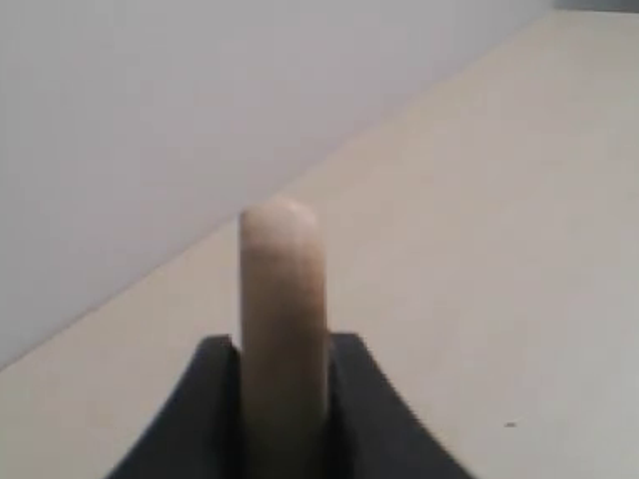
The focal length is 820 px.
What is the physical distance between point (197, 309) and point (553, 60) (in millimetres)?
453

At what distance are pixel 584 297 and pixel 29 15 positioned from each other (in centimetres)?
32.9

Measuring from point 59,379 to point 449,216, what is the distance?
10.35 inches

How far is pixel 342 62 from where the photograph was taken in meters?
0.634

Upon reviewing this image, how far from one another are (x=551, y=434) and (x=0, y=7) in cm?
33.1

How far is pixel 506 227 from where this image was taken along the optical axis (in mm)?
523

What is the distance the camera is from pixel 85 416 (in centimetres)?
41.9

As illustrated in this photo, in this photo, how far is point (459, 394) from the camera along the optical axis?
400 mm

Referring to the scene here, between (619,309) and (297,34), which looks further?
(297,34)

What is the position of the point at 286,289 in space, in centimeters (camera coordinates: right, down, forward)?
(-0.4, 0.6, 9.4)

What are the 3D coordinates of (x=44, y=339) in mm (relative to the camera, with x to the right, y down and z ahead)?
(-161, 59, 480)

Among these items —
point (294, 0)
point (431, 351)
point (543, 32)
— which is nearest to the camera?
point (431, 351)

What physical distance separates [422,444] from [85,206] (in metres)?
0.419

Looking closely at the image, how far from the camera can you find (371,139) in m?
0.668

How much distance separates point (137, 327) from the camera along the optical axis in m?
0.481

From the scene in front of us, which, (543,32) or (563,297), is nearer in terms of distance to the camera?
(563,297)

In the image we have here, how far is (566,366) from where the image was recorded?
408 millimetres

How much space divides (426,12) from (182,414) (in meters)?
0.658

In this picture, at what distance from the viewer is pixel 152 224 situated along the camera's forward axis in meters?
0.523

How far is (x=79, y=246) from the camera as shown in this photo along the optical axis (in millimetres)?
481

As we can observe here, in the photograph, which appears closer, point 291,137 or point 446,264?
point 446,264

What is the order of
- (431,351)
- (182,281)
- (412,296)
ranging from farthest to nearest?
(182,281) → (412,296) → (431,351)

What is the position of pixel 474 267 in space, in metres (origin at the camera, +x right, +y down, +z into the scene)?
(0.090, 0.016, 0.489)
